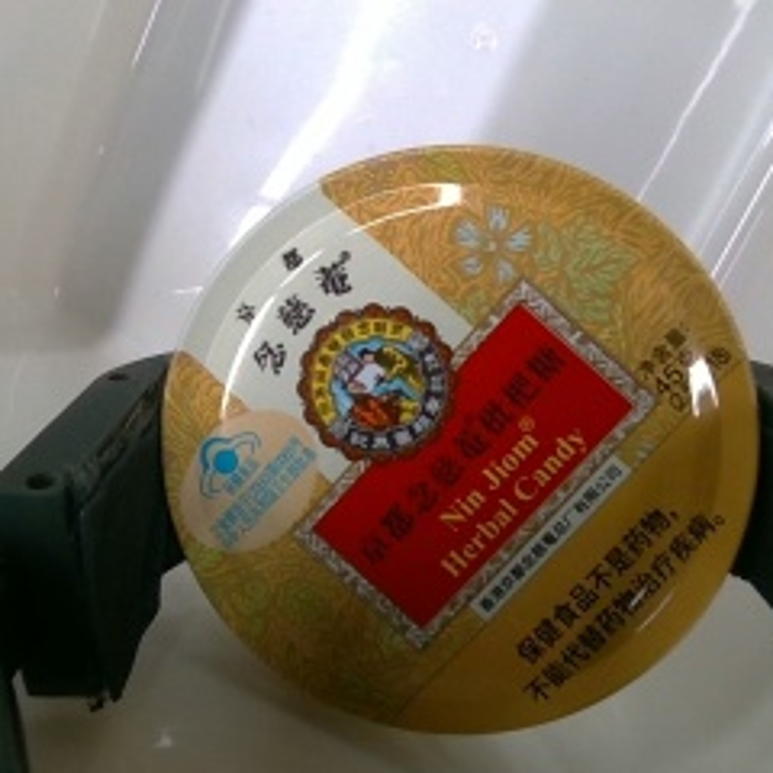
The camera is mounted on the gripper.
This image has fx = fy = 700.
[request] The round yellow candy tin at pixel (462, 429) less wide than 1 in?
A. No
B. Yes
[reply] A
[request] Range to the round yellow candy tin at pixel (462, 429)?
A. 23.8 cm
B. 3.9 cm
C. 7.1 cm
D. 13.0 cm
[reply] C
